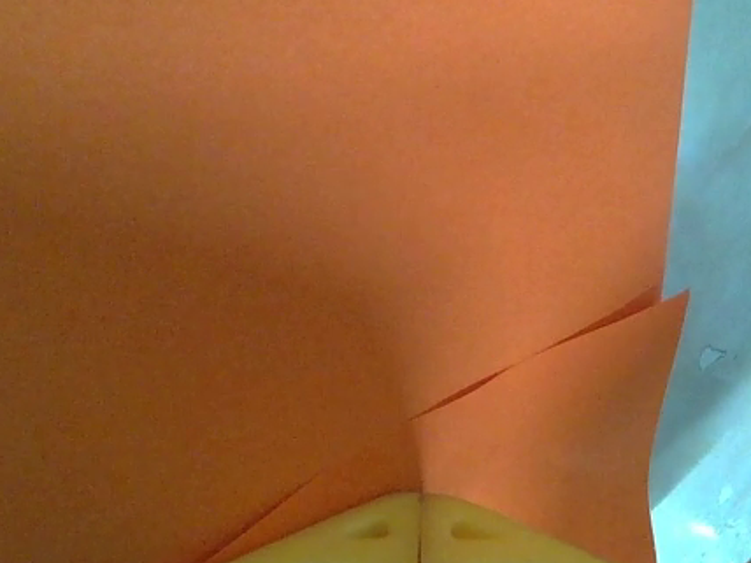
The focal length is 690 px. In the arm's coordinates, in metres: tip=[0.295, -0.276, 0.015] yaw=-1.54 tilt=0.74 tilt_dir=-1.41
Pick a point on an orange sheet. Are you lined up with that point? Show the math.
Orange sheet: at (258, 149)
Where the gripper would land, going straight down: (409, 524)
Error right in the image ≈ -0.019 m
Error up in the image ≈ 0.054 m
Image right, in the arm's axes = (cos(yaw), sin(yaw)) = (cos(-1.54), sin(-1.54)) = (0.031, -1.000)
Image up, in the arm's axes = (-sin(yaw), cos(yaw)) = (1.000, 0.031)
Move = error right × image right + error up × image up = -0.019 × (0.031, -1.000) + 0.054 × (1.000, 0.031) = (0.053, 0.021) m
New position = tip + move = (0.295, -0.276) + (0.053, 0.021) = (0.348, -0.255) m
Length of the move = √(0.053² + 0.021²) = 0.057 m
Lined up (within 0.02 m)? 0.057 ≥ 0.02, so no
